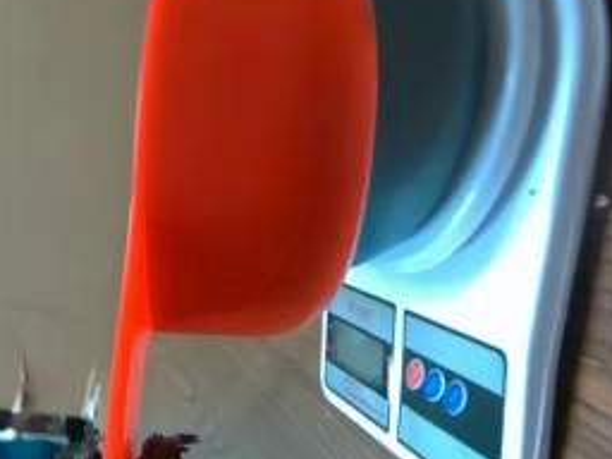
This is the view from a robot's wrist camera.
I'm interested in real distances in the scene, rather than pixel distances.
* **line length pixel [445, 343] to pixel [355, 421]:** 116 millimetres
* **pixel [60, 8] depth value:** 1013 millimetres
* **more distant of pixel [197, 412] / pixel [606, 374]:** pixel [197, 412]
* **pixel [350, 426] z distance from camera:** 410 millimetres
